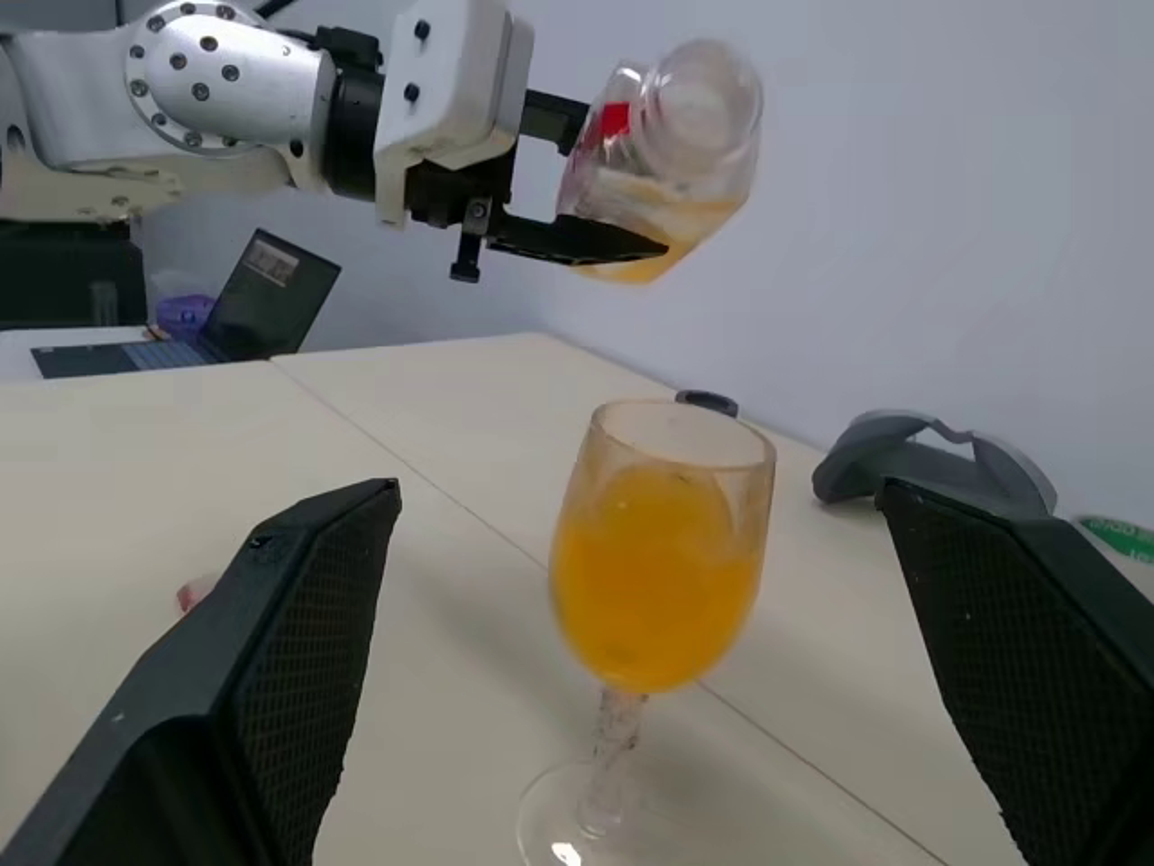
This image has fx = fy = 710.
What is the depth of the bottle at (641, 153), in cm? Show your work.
Actual size ≈ 6.2 cm
Edge pixels: (580, 133), (750, 190)
Size in the image = sqrt((750 - 580)^2 + (190 - 133)^2) = 179 px
Distance = focal length * actual size / size in the image = 710 * 6.2 / 179 = 24.6 cm
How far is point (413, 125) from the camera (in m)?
0.215
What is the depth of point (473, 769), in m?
0.292
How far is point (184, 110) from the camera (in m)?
0.237
